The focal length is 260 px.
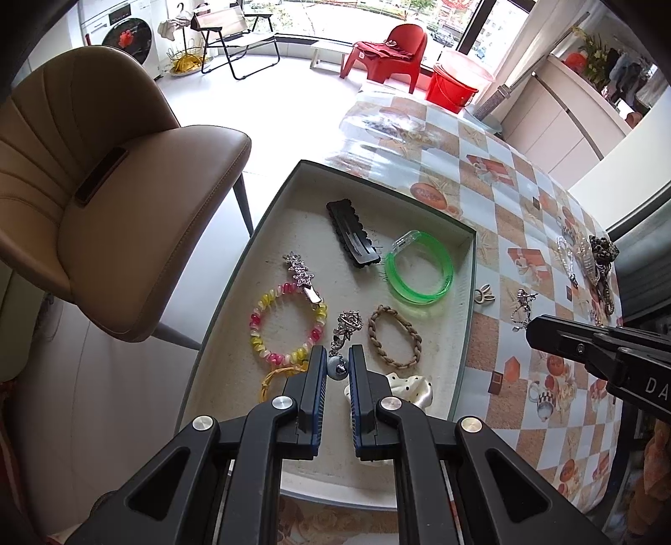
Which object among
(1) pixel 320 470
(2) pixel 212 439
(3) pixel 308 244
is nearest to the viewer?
(2) pixel 212 439

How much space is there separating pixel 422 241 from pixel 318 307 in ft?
0.45

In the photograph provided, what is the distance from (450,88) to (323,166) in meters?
1.58

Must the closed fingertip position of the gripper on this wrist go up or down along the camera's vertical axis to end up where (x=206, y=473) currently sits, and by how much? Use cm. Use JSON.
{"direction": "down", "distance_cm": 1.6}

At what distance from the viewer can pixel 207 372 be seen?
187 millimetres

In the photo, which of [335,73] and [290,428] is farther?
[335,73]

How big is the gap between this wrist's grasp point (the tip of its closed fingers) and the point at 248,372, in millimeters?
108

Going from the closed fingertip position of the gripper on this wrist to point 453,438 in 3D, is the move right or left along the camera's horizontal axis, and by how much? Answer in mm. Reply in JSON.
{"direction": "right", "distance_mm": 36}

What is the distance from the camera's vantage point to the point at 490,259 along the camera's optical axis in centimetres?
29.3

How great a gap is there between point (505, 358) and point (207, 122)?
1.52 metres

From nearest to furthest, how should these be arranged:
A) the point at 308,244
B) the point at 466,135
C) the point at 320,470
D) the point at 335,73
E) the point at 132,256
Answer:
1. the point at 320,470
2. the point at 308,244
3. the point at 132,256
4. the point at 466,135
5. the point at 335,73

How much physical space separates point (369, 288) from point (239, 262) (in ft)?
0.40

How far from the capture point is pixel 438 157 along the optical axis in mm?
341

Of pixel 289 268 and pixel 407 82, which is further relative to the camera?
pixel 407 82

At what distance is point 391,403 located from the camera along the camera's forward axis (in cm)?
7.9

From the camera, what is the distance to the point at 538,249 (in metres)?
0.32

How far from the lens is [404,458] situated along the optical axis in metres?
0.06

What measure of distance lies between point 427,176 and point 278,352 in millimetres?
295

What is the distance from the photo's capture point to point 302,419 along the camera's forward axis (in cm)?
7.5

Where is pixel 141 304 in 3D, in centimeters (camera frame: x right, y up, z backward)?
(-30.4, -2.8, -31.4)

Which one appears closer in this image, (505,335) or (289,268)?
(289,268)

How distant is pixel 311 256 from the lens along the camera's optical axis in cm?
24.4

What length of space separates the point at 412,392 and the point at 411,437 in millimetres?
115

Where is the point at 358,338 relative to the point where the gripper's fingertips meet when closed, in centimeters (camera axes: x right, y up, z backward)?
(1.8, -1.1, -9.4)

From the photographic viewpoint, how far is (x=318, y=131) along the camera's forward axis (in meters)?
1.11

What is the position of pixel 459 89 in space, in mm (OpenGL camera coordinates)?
(738, 1212, -1110)

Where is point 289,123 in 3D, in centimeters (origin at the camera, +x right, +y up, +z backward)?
(-24.8, 82.5, -110.3)
